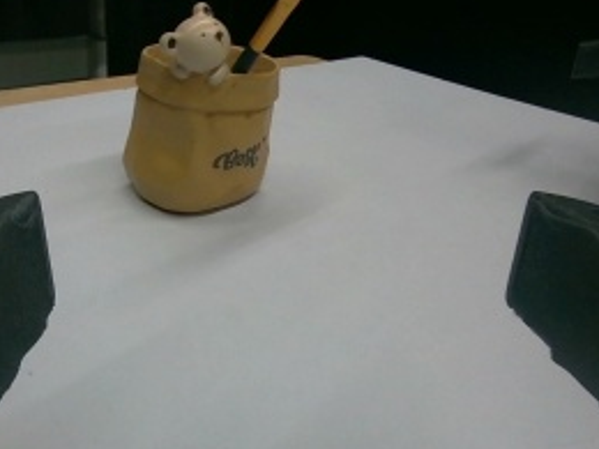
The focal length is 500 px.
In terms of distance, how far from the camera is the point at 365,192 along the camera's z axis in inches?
13.45

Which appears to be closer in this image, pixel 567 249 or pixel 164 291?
pixel 567 249

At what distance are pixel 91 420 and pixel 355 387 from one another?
0.096 metres

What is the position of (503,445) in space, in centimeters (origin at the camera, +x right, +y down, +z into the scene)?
(7.0, 7.7, 18.1)

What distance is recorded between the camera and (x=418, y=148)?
0.432m

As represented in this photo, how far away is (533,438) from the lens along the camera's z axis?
18.6 centimetres

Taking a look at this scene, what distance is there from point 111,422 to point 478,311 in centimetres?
17.2

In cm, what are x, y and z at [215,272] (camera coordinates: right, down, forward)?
(-4.1, 2.3, 23.6)

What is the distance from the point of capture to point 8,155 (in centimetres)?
30.1

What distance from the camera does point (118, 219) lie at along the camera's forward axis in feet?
0.854

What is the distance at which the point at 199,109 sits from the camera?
24.5 cm

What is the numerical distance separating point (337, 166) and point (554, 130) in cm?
29.5

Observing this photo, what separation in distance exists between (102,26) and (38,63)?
0.257m

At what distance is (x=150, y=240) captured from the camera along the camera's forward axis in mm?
249

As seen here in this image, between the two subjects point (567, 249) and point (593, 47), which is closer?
point (567, 249)

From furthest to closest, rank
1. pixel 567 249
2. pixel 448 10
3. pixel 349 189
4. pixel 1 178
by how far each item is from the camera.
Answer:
pixel 448 10 > pixel 349 189 > pixel 1 178 > pixel 567 249

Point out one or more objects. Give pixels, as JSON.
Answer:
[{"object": "brush", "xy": [270, 24]}]

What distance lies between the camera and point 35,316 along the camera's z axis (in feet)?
0.263
